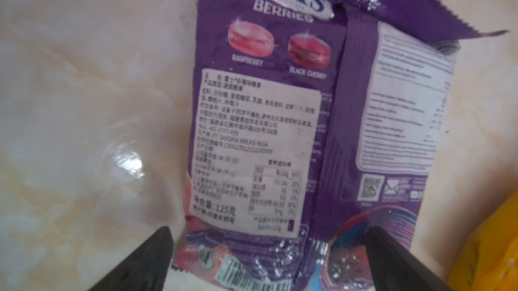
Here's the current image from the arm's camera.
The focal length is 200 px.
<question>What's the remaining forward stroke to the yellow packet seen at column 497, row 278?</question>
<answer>0.7 centimeters</answer>
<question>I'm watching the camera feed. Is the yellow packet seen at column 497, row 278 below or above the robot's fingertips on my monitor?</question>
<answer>below</answer>
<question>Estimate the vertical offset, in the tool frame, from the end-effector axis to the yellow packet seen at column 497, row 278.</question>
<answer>down 4.6 centimeters</answer>
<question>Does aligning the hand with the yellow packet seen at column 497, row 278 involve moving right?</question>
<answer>yep</answer>
